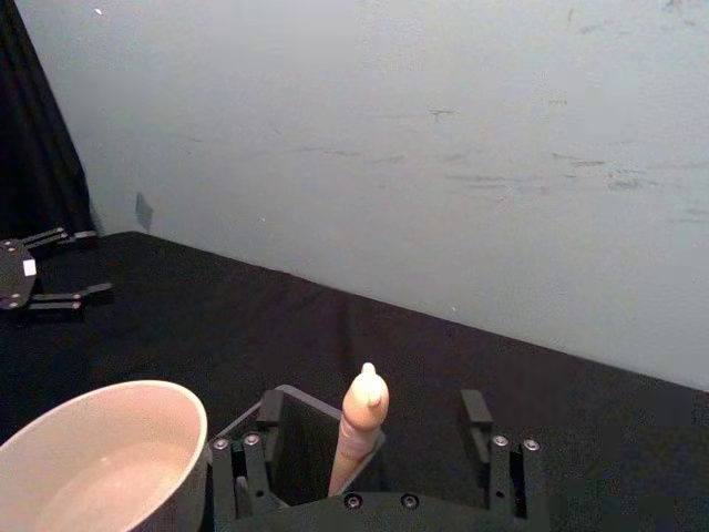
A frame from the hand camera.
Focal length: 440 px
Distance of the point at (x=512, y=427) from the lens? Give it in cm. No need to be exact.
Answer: 34cm
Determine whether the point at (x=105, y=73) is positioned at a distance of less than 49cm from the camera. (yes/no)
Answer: no
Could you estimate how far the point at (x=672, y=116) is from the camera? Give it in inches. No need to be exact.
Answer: 12in
